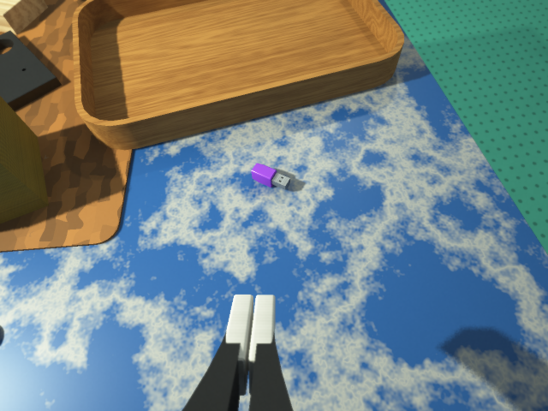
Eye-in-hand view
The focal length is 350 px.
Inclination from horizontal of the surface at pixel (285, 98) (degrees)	90
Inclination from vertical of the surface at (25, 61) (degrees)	90
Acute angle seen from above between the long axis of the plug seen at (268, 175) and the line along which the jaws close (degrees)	27
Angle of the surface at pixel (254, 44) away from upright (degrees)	90
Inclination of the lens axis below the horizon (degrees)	60
